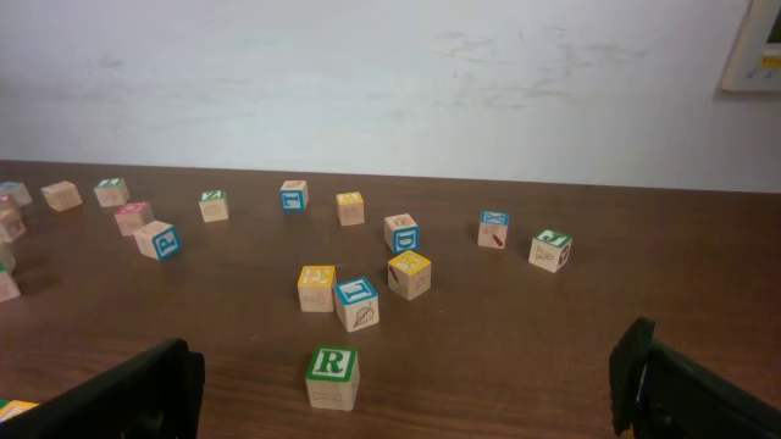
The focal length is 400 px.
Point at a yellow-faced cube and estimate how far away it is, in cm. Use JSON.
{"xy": [408, 266], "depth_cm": 36.9}
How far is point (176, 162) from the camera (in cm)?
68.7
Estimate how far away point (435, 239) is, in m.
0.467
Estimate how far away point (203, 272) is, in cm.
41.8
